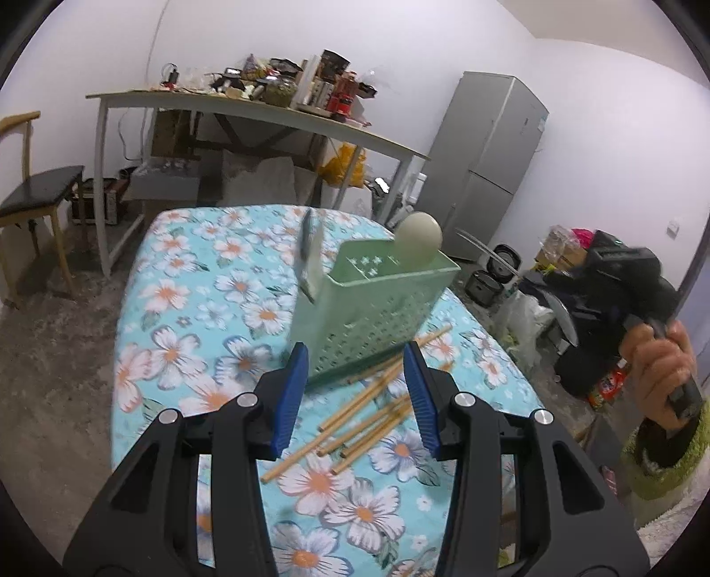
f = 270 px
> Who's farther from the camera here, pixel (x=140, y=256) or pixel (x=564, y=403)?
The farther one is pixel (x=564, y=403).
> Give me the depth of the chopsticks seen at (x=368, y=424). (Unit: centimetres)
Maybe 25.2 cm.
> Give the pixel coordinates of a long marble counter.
I can't find the long marble counter in this picture.
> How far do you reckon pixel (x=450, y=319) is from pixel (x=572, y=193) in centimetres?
It comes to 203.1 cm.
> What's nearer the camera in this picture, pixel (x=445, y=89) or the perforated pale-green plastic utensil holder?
It's the perforated pale-green plastic utensil holder.
